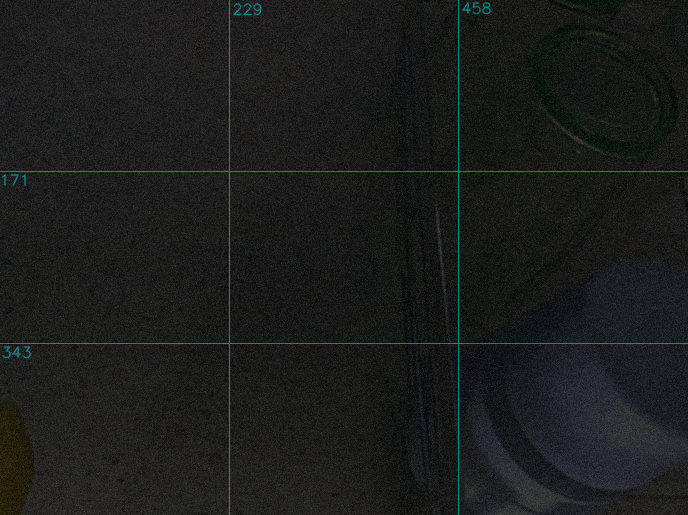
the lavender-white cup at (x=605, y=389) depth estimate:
197 millimeters
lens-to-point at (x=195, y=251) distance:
352 millimeters
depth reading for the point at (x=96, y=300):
328 millimeters
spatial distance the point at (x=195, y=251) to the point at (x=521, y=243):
170 millimeters
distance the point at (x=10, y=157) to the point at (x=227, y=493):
207 millimeters
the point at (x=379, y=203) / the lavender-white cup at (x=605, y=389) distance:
217 millimeters
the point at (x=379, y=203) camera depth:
395 millimeters
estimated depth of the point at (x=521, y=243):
275 millimeters
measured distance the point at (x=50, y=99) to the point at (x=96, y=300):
128 millimeters
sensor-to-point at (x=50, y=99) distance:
372 millimeters
